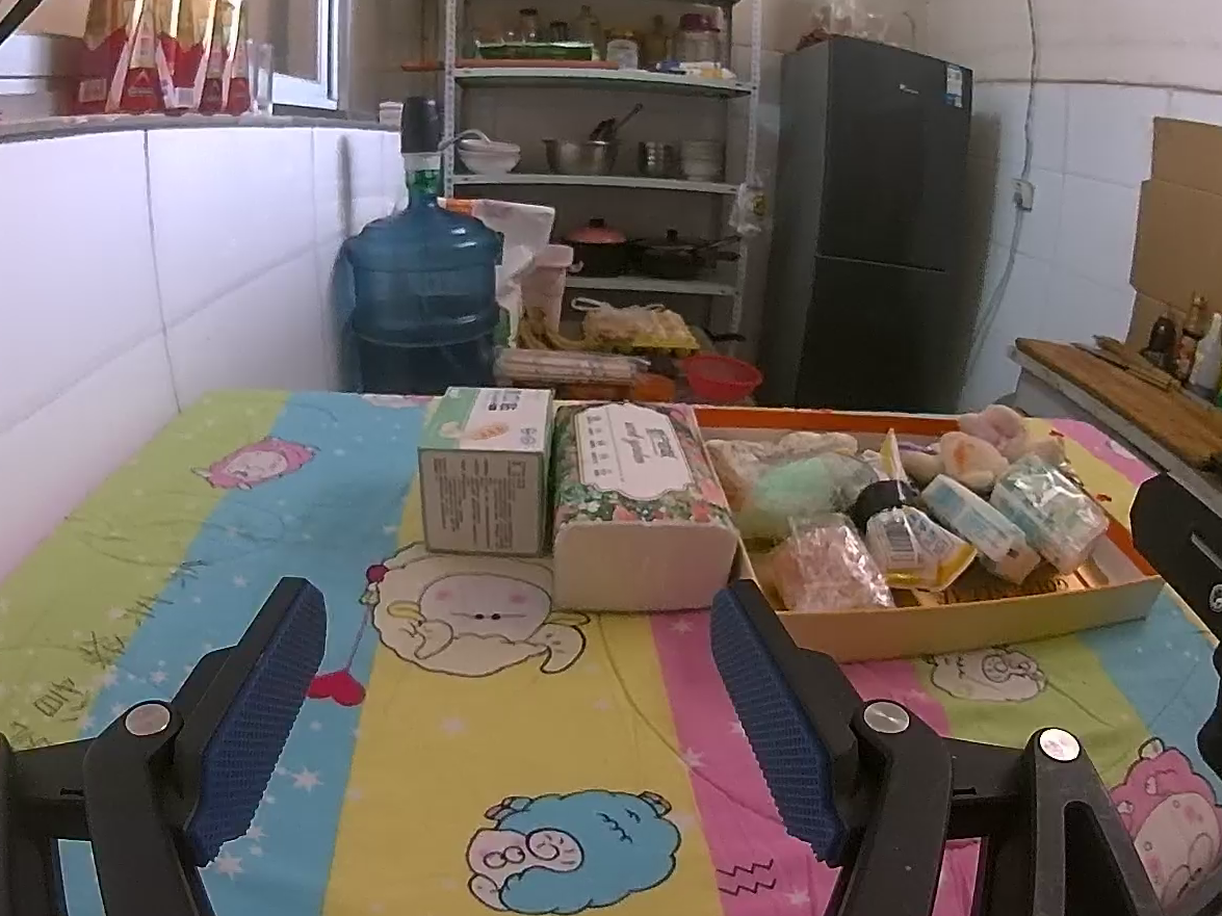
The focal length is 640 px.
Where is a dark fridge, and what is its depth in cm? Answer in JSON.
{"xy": [874, 228], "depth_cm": 176.2}
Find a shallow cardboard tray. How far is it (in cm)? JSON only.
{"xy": [983, 612], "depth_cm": 24.4}
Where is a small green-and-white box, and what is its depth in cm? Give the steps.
Pixel: (484, 472)
Edge pixels: (418, 467), (548, 474)
Apparent size = √((548 - 418)² + (474 - 467)²) = 130 px
Real size ≈ 6.7 cm
Depth = focal length · real size / apparent size = 640 · 6.7 / 130 = 33.0 cm
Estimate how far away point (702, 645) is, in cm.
28.3
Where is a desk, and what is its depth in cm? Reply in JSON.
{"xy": [515, 748], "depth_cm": 23.1}
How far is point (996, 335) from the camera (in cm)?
177.0
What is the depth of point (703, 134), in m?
2.15
